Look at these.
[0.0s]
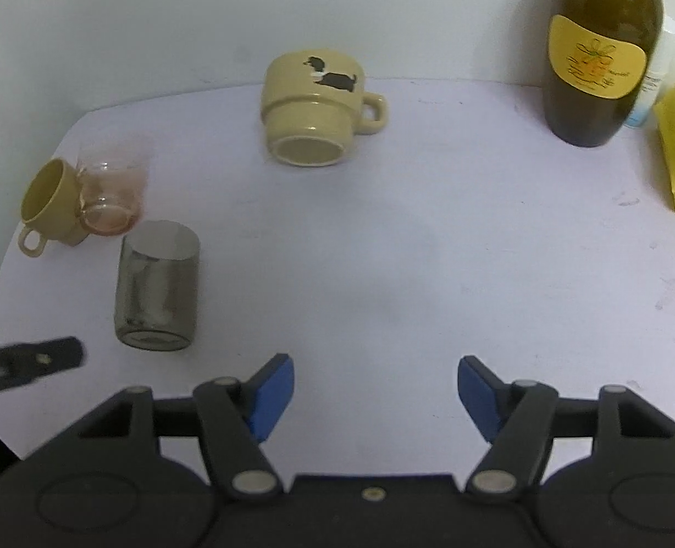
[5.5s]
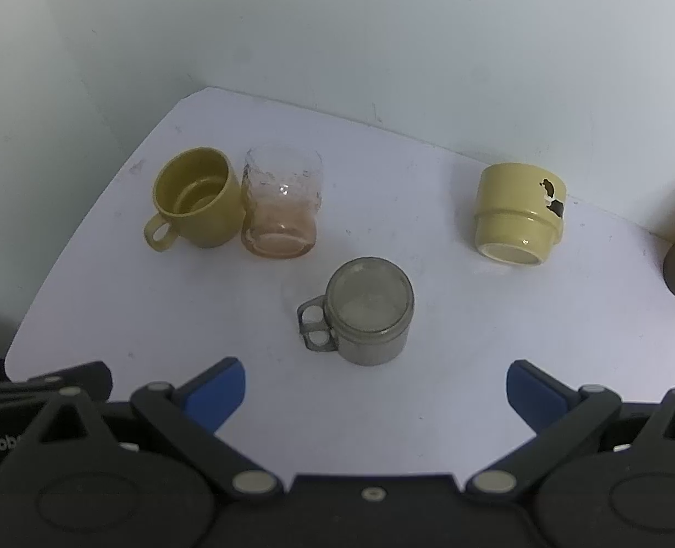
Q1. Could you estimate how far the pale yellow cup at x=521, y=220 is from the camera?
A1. Approximately 12.3 inches

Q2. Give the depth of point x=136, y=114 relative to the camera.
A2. Approximately 25.8 inches

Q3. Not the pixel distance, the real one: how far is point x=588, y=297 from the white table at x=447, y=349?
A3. Approximately 6.2 inches

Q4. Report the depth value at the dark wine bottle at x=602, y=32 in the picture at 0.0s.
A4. Approximately 7.1 inches

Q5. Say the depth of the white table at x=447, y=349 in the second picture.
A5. Approximately 13.8 inches

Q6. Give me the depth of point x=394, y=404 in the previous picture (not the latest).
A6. Approximately 10.3 inches

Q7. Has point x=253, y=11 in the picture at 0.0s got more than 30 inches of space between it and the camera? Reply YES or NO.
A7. NO

